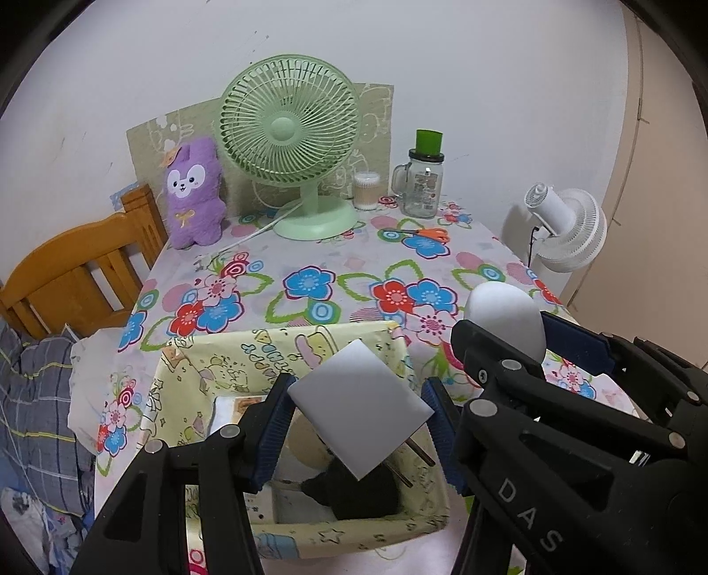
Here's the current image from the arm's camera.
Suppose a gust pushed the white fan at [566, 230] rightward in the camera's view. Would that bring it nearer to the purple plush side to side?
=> no
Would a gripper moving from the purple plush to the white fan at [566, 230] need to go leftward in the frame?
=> no
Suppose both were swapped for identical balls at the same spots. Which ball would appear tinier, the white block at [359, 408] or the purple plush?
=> the purple plush
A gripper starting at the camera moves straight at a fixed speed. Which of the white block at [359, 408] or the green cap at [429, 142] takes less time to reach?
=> the white block
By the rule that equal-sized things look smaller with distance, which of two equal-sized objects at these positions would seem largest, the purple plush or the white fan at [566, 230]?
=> the purple plush
